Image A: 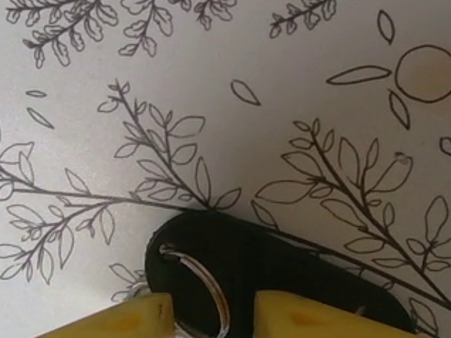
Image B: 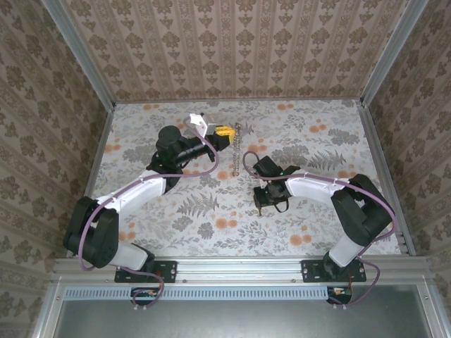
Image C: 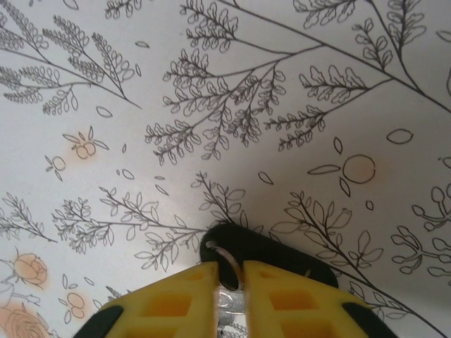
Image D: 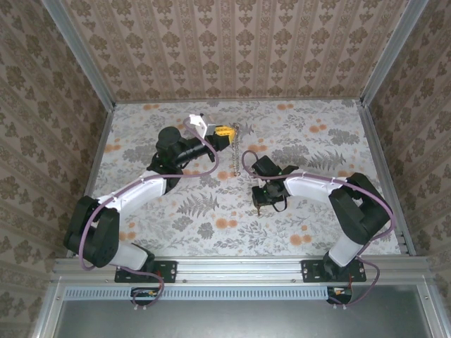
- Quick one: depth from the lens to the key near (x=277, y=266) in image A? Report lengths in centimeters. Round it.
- approximately 10 cm
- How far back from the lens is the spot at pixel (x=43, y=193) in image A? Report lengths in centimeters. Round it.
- approximately 10 cm
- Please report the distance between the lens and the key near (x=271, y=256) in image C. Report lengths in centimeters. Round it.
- approximately 9 cm
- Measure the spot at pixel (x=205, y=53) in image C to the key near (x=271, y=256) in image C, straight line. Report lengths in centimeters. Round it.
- approximately 7 cm
